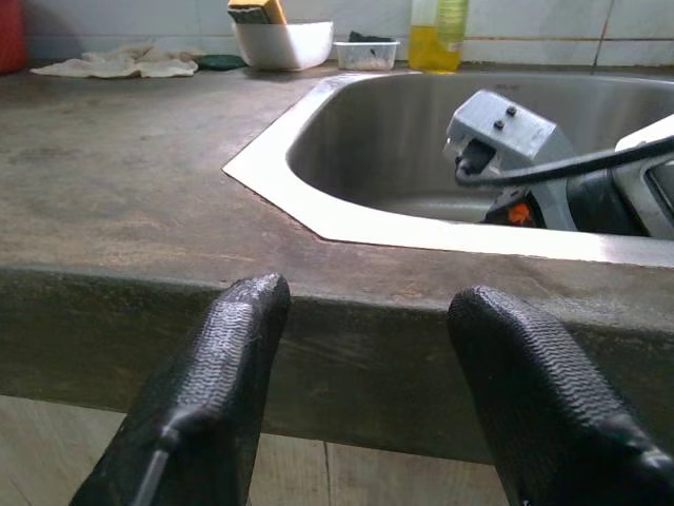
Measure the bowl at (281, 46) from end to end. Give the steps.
Physical size ≈ 11.4 cm
Endpoints: (240, 47), (331, 46)
Size in the image = √((331 - 240)² + (47 - 46)²) = 91 px
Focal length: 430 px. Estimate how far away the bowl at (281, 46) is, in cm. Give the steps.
Distance = focal length · physical size / size in the image = 430 · 11.4 / 91 = 53.9 cm
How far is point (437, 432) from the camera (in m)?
0.152
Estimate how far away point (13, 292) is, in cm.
15.1
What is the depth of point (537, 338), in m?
0.072
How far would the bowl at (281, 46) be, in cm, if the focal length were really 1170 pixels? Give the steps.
Distance = focal length · physical size / size in the image = 1170 · 11.4 / 91 = 146.6 cm
